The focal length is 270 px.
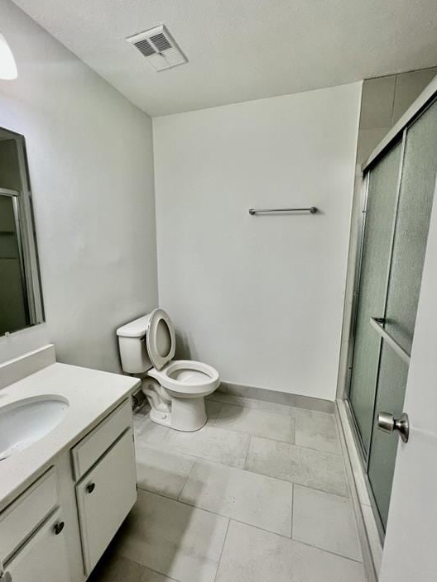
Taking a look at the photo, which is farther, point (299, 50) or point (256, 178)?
point (256, 178)

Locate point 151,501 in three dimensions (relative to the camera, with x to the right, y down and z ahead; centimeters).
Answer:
(-35, 111, 143)

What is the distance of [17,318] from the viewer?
1.22 meters

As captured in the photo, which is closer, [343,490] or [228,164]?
[343,490]

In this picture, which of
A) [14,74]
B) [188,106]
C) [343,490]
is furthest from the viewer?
[188,106]

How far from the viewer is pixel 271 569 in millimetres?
1158

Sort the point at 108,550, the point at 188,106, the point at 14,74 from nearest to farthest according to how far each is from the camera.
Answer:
the point at 14,74 < the point at 108,550 < the point at 188,106

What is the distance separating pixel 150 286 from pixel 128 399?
1.26m

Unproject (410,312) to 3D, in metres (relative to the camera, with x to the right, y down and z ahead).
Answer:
(0.76, 0.08, 1.06)

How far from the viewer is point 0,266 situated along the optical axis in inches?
44.9

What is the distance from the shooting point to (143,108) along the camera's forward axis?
2.01 metres

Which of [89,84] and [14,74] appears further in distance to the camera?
[89,84]

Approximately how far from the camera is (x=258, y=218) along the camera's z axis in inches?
81.0

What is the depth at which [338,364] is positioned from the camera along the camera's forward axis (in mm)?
2090

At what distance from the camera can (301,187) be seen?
6.33 ft

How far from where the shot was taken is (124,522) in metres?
1.34

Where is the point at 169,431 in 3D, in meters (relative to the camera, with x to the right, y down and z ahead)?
(-0.36, 1.02, 1.95)

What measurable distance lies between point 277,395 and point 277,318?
67cm

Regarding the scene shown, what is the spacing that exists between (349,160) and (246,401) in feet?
6.63

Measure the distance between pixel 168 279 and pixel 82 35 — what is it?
1625 millimetres

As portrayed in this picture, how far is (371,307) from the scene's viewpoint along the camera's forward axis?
1626 mm

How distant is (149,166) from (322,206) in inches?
55.4

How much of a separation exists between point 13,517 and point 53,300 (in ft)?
3.11
